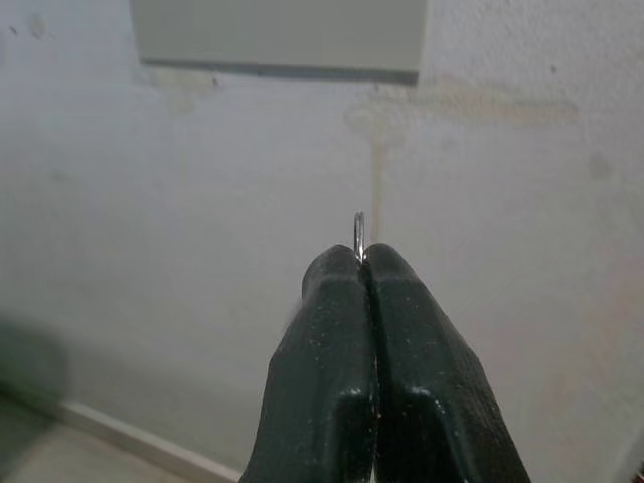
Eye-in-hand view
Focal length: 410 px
The camera depth at the spot at column 571, row 431 is 42.7cm.
The spot at column 534, row 160 and the spot at column 383, row 228 differ in depth, and the closer of them is the spot at column 534, row 160.
The camera sees the spot at column 471, row 108 at a depth of 32.8cm.
The camera depth at the spot at column 504, row 136 is 32.8cm.
